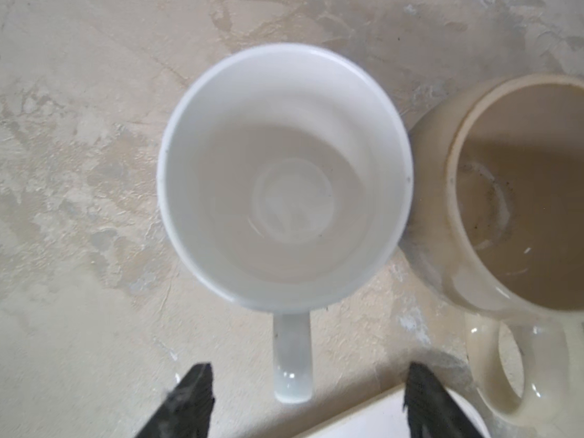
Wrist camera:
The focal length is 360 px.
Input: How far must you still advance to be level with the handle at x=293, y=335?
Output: about 25mm
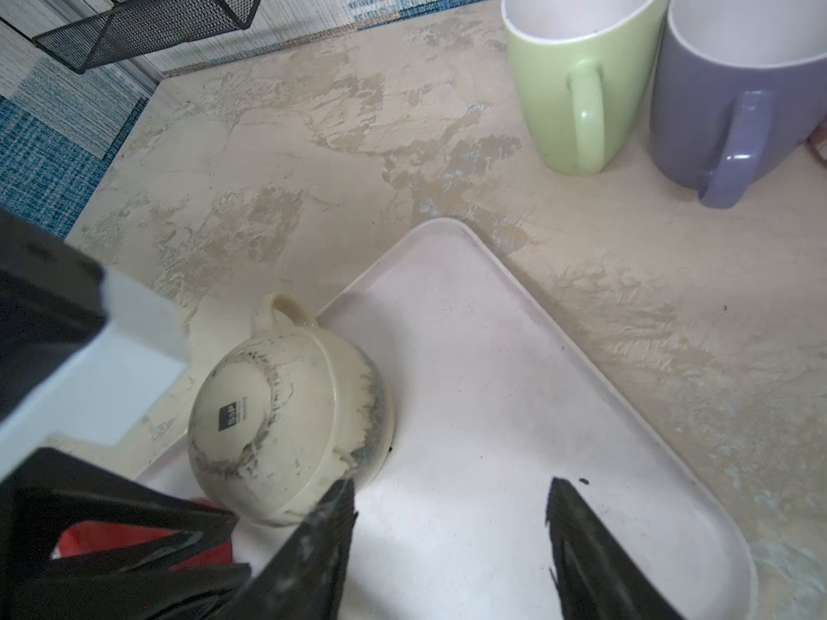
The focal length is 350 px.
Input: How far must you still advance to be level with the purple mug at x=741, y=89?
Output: about 117mm
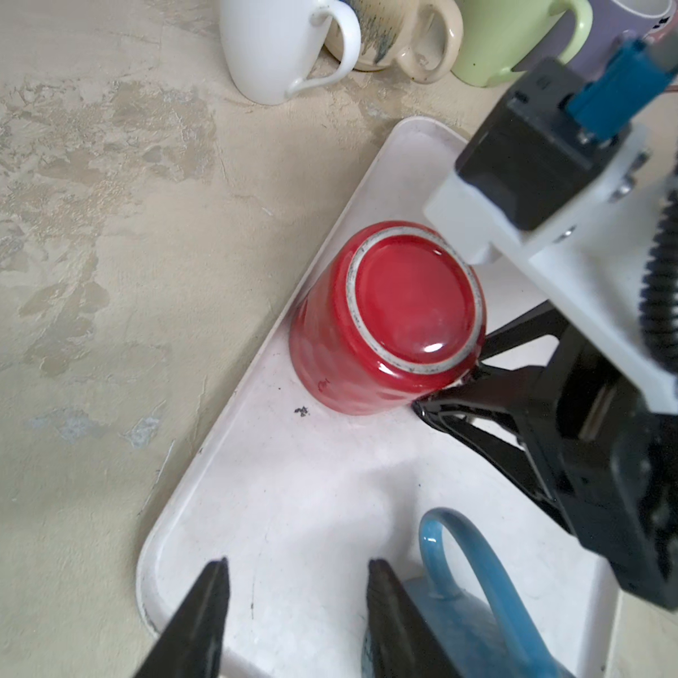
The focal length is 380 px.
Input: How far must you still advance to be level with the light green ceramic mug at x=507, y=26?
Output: about 309mm
